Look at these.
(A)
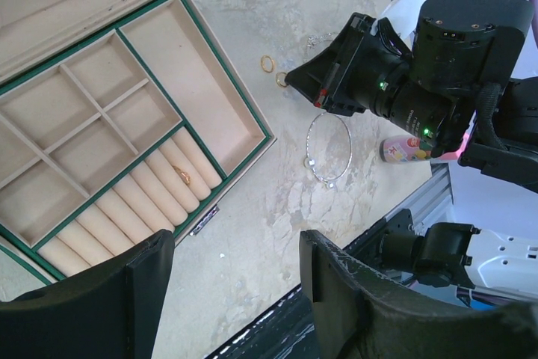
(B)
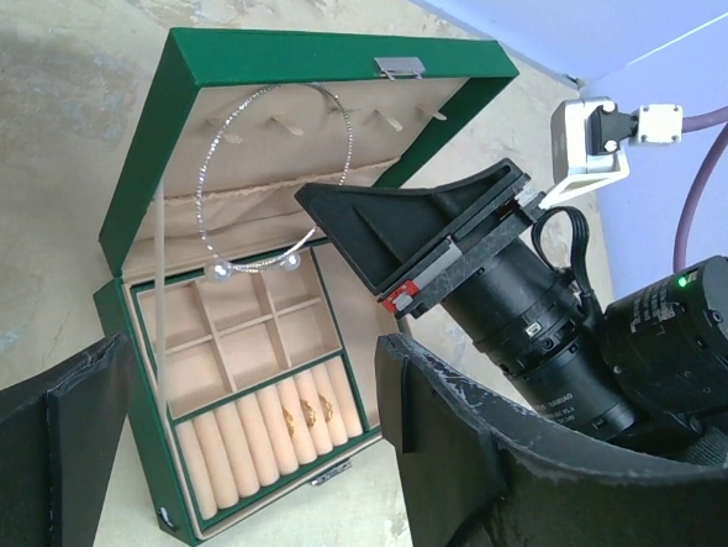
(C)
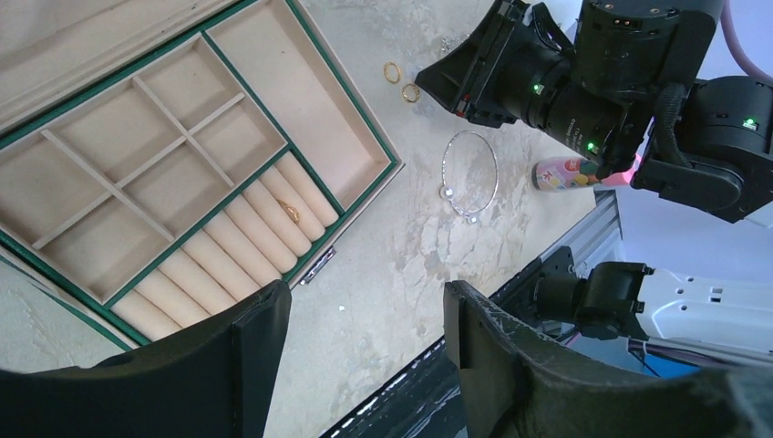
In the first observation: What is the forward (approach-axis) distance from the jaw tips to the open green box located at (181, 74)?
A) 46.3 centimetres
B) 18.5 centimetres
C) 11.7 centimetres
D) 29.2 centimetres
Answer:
B)
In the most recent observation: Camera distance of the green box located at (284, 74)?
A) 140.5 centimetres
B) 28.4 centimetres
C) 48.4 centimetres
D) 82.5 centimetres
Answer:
B)
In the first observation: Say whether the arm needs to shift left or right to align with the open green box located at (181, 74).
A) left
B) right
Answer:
A)
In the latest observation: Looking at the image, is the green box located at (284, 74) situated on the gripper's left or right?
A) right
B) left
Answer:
B)
